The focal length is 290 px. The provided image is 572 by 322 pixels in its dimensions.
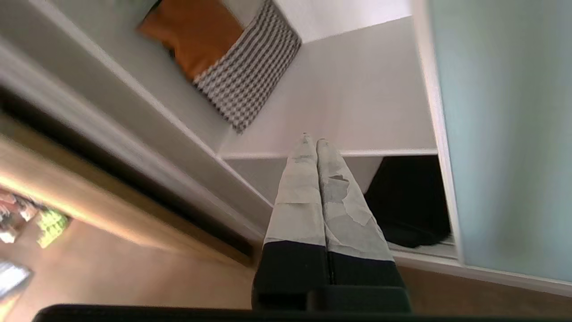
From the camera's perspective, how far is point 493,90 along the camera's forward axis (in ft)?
1.11

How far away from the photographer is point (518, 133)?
377 millimetres

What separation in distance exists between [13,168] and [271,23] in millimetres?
771

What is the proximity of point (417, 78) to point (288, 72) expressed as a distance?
1.387ft

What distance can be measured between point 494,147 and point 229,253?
0.98m

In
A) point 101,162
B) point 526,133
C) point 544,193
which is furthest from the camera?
point 101,162

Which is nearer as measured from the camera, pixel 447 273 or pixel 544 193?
pixel 544 193

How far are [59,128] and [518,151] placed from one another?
94.7 cm

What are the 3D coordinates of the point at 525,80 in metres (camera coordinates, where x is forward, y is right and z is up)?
(0.318, 0.266, 0.091)

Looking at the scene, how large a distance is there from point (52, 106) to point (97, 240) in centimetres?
174.2

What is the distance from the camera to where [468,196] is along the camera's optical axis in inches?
20.57

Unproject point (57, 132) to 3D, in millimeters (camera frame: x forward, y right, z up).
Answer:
(715, -578, 74)

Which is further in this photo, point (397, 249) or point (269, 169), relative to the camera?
point (269, 169)

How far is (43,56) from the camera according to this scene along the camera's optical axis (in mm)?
564

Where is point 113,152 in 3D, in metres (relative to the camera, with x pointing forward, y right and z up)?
(0.779, -0.475, 0.027)

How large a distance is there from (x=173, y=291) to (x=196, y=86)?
3.411 ft

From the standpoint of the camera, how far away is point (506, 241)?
0.61 metres

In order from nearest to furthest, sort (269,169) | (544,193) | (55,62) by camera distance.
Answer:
(544,193)
(55,62)
(269,169)

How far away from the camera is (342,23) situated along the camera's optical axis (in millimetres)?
879

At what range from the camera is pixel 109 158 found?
2.662 ft

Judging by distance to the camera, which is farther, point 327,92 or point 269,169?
point 269,169

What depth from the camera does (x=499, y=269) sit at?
29.30 inches

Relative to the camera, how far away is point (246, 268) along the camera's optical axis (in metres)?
1.23
